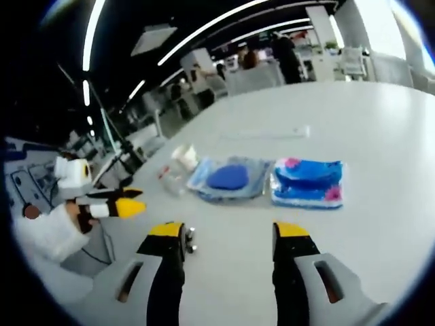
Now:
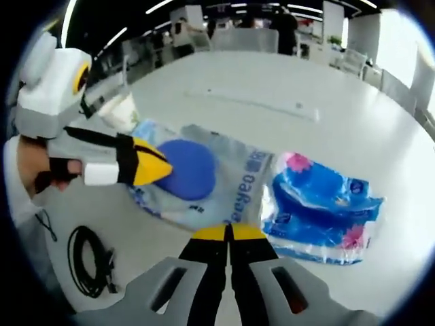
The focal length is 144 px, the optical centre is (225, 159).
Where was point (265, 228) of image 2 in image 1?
[275, 193]
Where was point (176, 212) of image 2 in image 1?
[232, 198]
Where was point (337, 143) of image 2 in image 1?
[321, 145]
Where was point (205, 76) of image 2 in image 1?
[232, 122]
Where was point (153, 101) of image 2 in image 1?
[200, 147]
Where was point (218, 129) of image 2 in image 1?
[248, 156]
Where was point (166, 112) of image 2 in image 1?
[212, 153]
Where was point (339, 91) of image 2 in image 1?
[329, 103]
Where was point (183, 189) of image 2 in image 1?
[234, 187]
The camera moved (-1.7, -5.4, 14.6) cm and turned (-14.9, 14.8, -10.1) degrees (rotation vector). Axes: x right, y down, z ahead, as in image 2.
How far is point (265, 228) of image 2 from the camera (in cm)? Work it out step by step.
Same point in image 1: (275, 193)
Lens distortion: too large to triangulate
Estimated depth ≈ 11.1 cm
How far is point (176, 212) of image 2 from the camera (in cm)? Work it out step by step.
Same point in image 1: (232, 198)
Lens distortion: too large to triangulate
Estimated depth ≈ 12.9 cm
